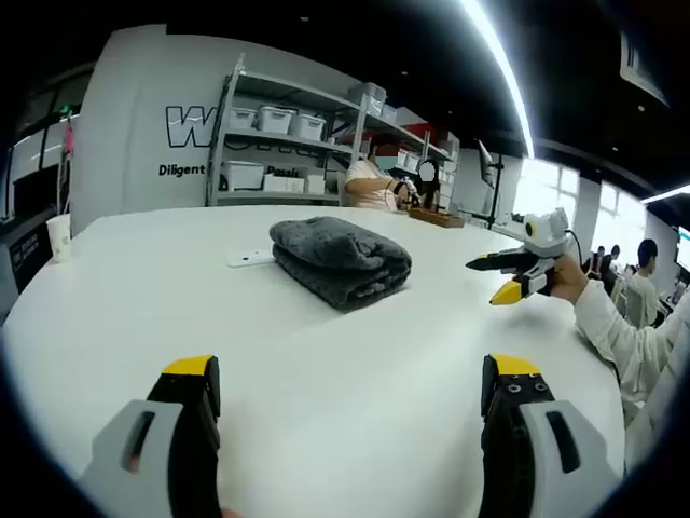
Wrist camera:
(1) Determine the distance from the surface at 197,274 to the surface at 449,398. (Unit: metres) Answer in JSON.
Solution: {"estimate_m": 0.325}
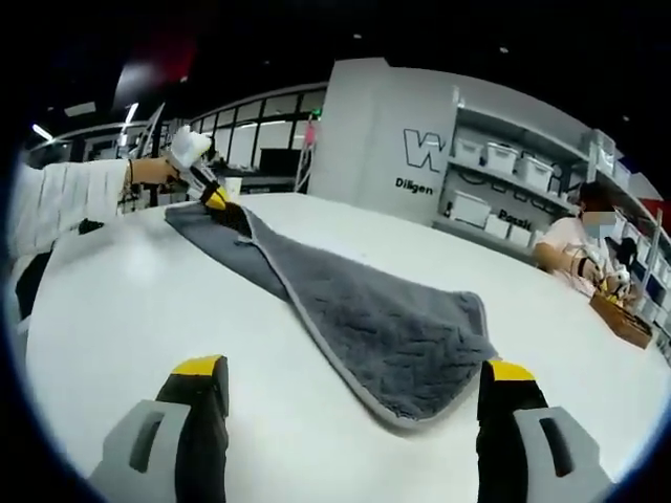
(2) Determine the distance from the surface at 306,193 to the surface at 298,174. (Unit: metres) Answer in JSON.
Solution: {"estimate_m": 0.291}
